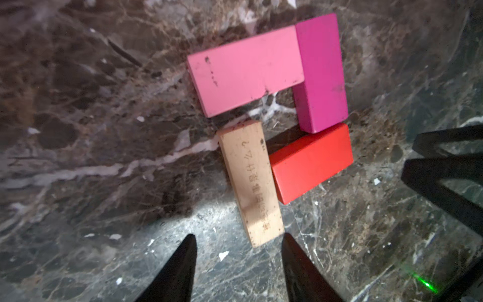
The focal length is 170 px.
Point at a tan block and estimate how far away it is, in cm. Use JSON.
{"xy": [250, 183], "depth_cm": 10.2}
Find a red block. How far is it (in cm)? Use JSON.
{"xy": [310, 161], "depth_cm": 11.2}
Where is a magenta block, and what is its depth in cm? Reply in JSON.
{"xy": [320, 73], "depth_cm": 10.1}
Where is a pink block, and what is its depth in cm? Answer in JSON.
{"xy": [245, 70], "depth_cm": 8.8}
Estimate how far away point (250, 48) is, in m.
0.087
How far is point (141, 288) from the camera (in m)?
0.110
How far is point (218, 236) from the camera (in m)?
0.120
